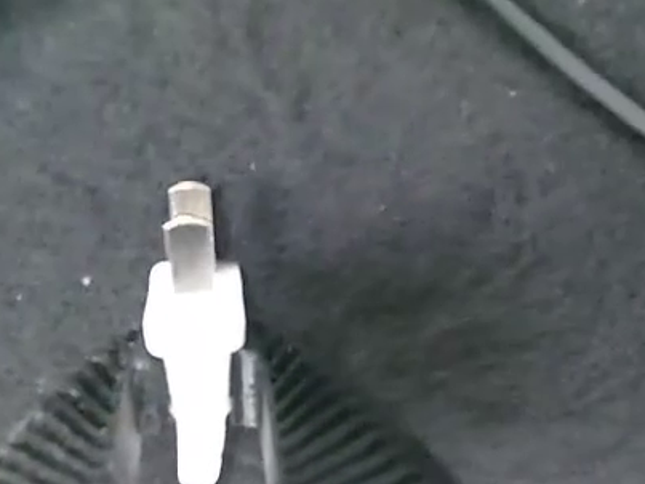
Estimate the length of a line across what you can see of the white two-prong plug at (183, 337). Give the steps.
Real size ≈ 1.6 cm
Edges: (143, 337), (244, 337)
Size in the image = 244 − 143 = 101 px
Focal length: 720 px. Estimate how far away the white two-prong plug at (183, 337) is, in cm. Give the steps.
Depth = focal length × real size ÷ size in the image = 720 × 1.6 ÷ 101 = 11.4 cm
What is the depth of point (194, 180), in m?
0.112
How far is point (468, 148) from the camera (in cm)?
10.7
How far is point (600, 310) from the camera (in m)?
0.118
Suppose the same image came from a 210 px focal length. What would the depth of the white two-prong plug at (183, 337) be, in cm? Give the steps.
Depth = focal length × real size ÷ size in the image = 210 × 1.6 ÷ 101 = 3.3 cm
